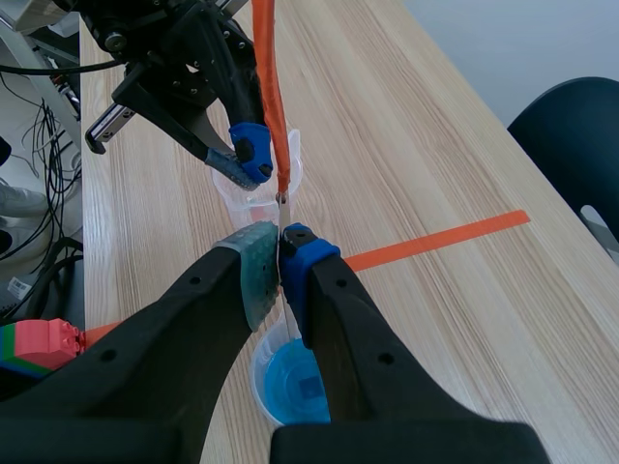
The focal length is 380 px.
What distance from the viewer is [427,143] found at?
54.3 cm

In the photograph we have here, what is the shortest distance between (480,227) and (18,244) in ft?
4.181

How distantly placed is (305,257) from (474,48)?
99.8 cm

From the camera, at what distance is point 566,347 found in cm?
39.5

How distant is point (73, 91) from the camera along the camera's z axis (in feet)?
3.730

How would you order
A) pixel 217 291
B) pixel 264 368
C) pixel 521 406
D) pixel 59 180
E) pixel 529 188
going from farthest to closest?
pixel 59 180, pixel 529 188, pixel 521 406, pixel 264 368, pixel 217 291

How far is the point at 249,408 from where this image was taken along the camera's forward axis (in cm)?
36.0

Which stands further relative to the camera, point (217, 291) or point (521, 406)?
point (521, 406)

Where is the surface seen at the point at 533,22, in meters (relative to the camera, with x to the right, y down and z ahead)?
(0.460, -0.439, 0.789)

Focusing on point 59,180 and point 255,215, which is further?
point 59,180

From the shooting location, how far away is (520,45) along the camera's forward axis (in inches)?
32.82

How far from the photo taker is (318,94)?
59.4 cm

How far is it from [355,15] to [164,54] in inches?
23.71

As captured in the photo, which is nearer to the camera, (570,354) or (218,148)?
(218,148)

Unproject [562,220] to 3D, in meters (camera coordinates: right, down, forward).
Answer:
(0.315, -0.012, 0.477)

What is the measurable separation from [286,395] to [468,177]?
0.363 m

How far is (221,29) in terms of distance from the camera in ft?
0.659

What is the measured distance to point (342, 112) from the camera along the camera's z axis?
1.880 ft

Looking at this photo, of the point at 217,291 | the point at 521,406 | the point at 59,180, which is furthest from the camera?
the point at 59,180

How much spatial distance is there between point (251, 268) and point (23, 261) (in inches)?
50.86

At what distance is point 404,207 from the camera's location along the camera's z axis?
0.485m

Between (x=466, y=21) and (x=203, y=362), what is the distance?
1.018 meters

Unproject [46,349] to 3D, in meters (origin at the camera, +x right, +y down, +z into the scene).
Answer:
(-0.256, 0.114, 0.356)
